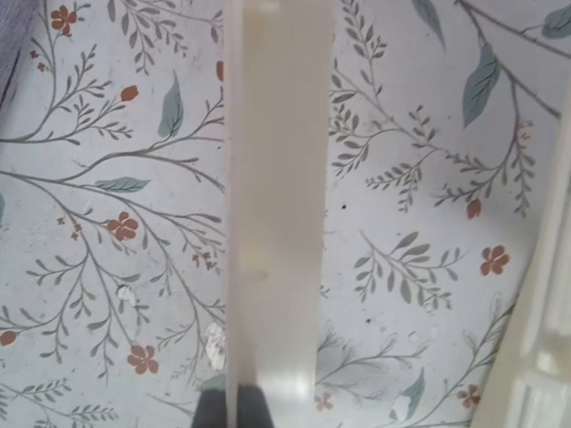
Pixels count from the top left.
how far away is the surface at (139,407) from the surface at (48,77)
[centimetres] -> 18.5
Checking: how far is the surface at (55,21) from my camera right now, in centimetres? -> 19.6
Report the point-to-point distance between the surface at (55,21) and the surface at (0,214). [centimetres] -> 10.3
